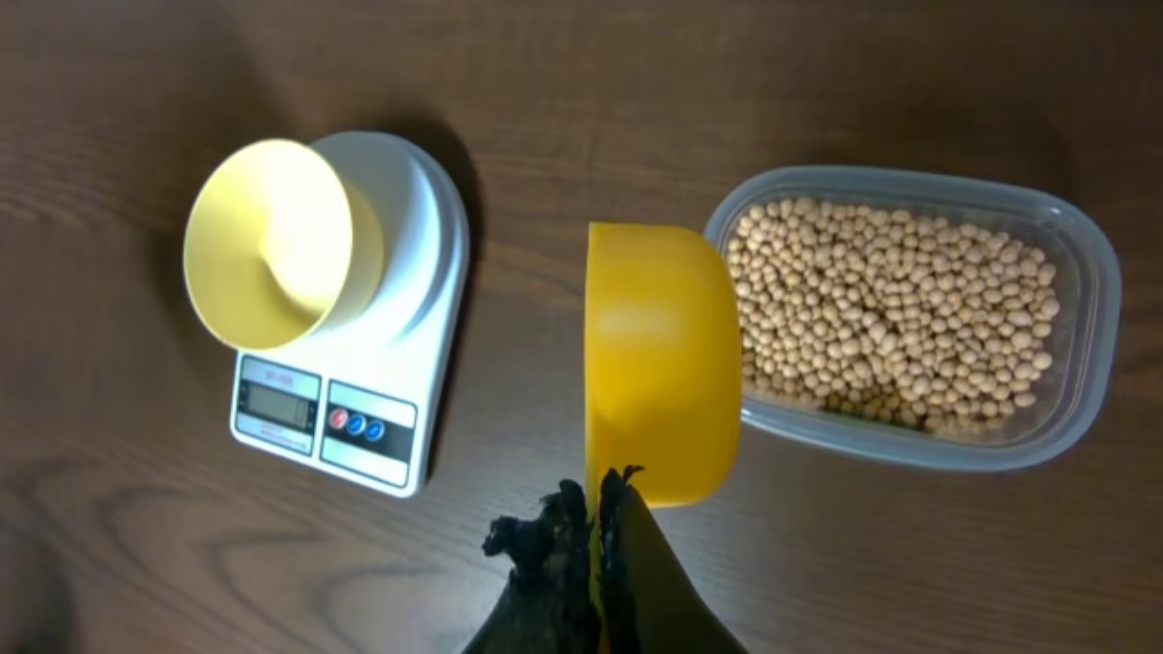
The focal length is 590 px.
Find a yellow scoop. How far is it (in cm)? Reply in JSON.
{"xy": [664, 355], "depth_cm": 10.8}
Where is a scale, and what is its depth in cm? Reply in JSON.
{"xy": [337, 393], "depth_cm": 37.7}
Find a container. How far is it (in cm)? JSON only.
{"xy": [1000, 208], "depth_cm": 24.1}
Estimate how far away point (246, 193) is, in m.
0.351
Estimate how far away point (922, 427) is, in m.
0.254
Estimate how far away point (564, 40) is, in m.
0.372
